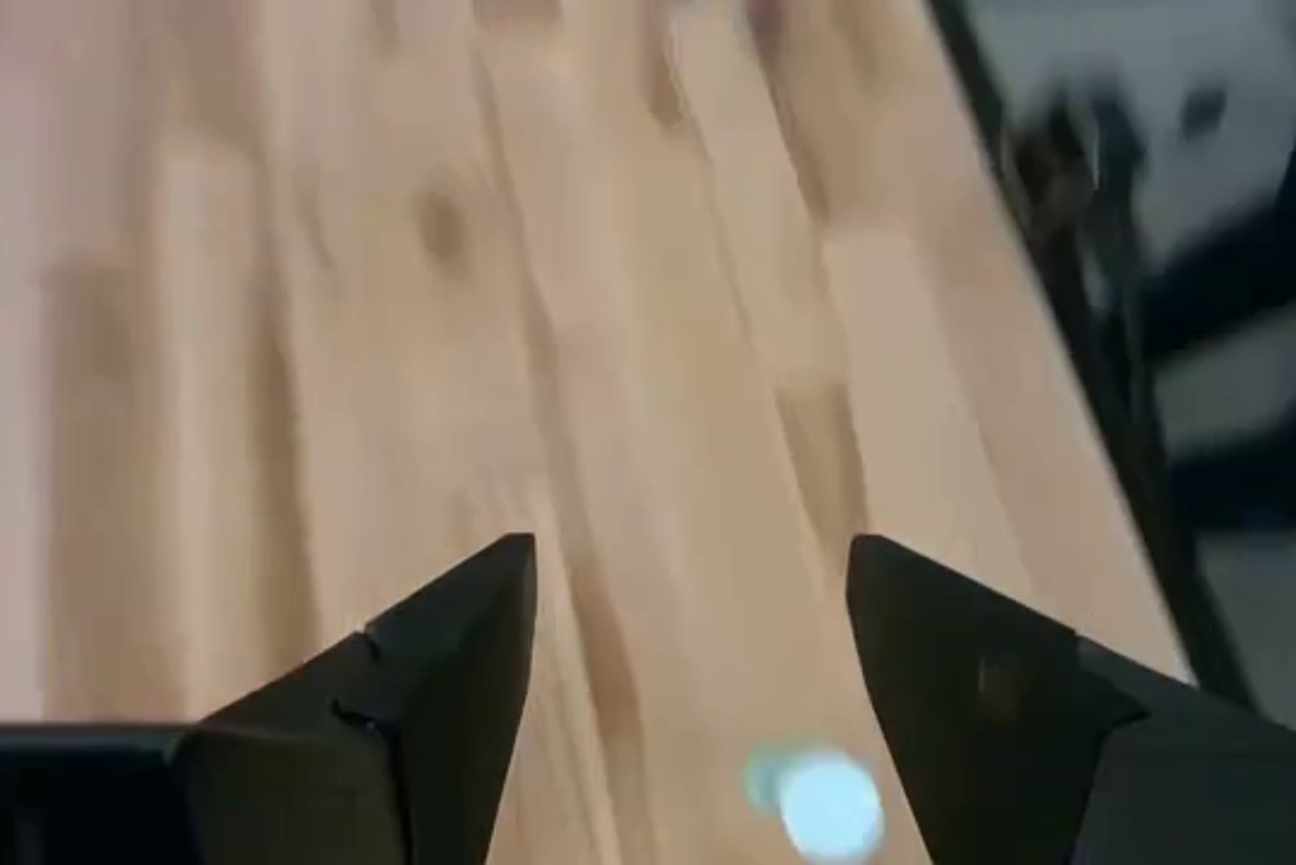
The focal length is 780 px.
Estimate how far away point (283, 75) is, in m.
0.344
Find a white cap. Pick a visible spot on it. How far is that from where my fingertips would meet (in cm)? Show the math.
Where the fingertips would meet: pixel (708, 573), depth ≈ 11.0 cm
White cap: pixel (827, 801), depth ≈ 27.9 cm
Ahead = object depth - fingertip depth = 27.9 - 11.0 = 16.9 cm
Right of the fingertips ≈ 5.9 cm
Down from the fingertips ≈ 11.2 cm
Total distance = sqrt(ahead^2 + right^2 + down^2) = sqrt(16.9^2 + 5.9^2 + 11.2^2) = 21.1 cm
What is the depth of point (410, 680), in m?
0.064
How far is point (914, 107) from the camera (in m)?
0.382
